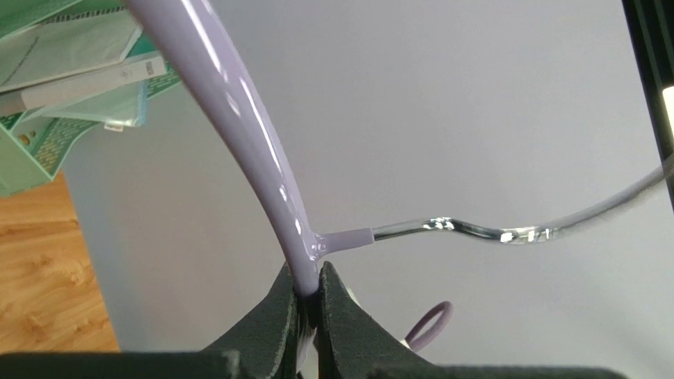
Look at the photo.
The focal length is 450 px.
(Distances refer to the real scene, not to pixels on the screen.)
Euclidean distance the spot at pixel 163,122 to the spot at pixel 611,87:
28 inches
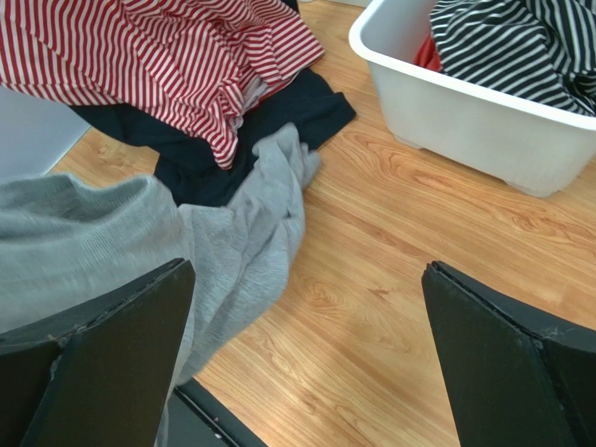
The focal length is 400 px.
Euclidean distance the spot at pixel 520,67 to the spot at pixel 462,359:
14 inches
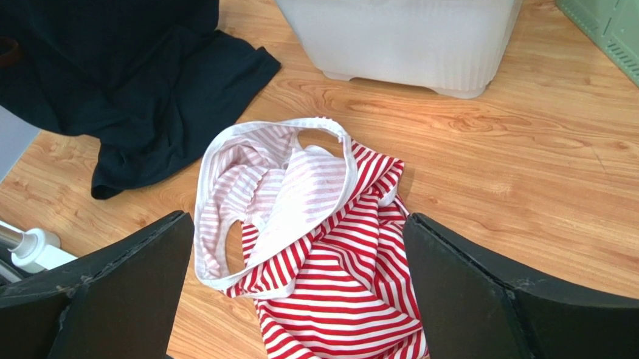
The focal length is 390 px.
Euclidean distance the spot at pixel 370,301 to the spot at pixel 499,71:
12 inches
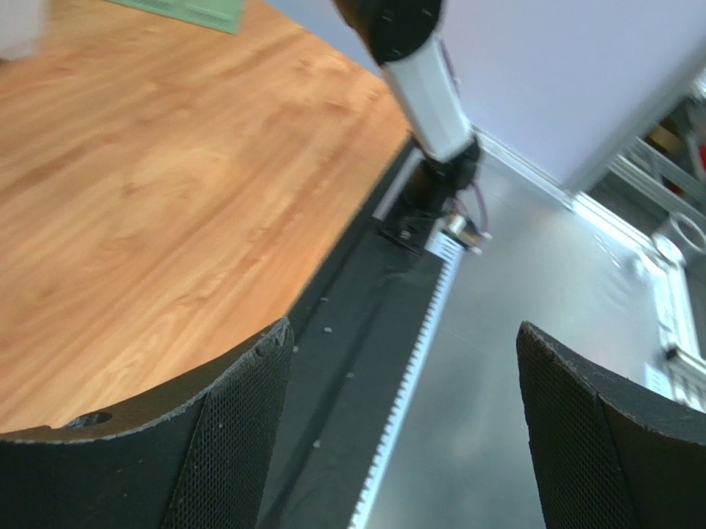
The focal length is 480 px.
Euclidean distance the spot at pixel 119,176 to the spot at pixel 413,378:
15 inches
